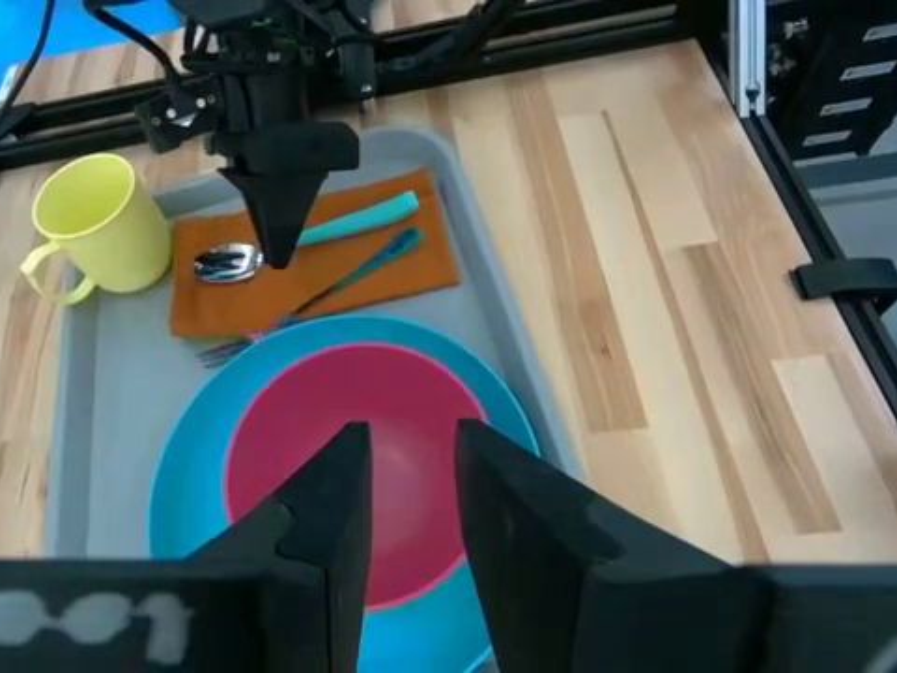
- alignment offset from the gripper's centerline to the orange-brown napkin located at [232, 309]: Left 4.6 inches, down 3.4 inches.
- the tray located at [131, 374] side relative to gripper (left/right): Left.
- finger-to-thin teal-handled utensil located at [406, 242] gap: 15.8 inches.
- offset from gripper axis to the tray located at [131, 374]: Left 7.8 inches, down 5.4 inches.
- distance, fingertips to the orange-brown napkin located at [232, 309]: 15.8 inches.
